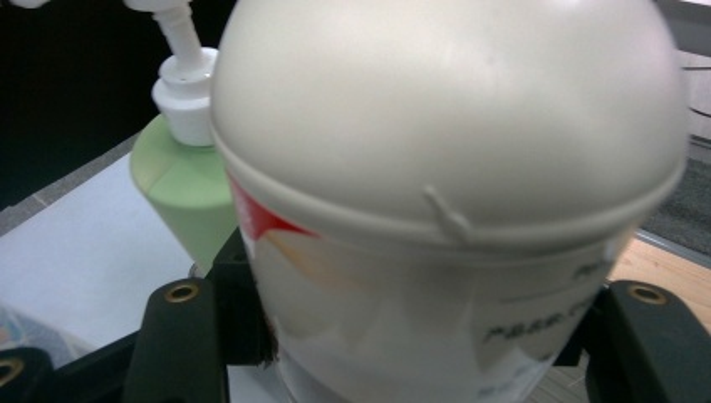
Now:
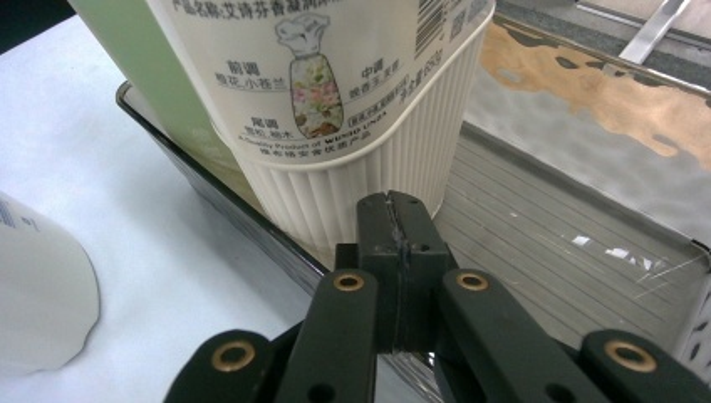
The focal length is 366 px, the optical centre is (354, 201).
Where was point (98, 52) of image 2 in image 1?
[136, 198]
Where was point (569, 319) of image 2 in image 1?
out of view
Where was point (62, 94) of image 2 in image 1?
[110, 239]
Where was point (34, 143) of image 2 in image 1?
[91, 285]
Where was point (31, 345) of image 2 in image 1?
out of view
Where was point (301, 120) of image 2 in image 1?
moved
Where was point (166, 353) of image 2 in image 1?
out of view
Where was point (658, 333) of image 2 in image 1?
out of view
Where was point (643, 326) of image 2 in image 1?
out of view
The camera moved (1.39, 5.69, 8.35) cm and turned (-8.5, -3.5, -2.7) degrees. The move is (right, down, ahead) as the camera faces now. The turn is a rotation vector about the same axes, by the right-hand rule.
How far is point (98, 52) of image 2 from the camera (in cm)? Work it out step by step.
Match in image 1: (136, 198)
Lens distortion: small
Corrected for the turn = (136, 198) rotated by (8.5, 3.5, 2.7) degrees = (164, 135)
Parallax in y = 135 - 52 = 83 px
Pixels from centre = 135 - 201 = -66 px
Depth = (focal length * move down - pixels from centre * move ahead) / parallax = (366 * 5.69 - (-66) * 8.35) / 83 = (2082.54 - (-551.1)) / 83 = 2633.64 / 83 = 31.7 cm
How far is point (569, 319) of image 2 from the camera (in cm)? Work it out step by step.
Match in image 1: out of view, so can't triangulate
Estimated depth ≈ 17.4 cm
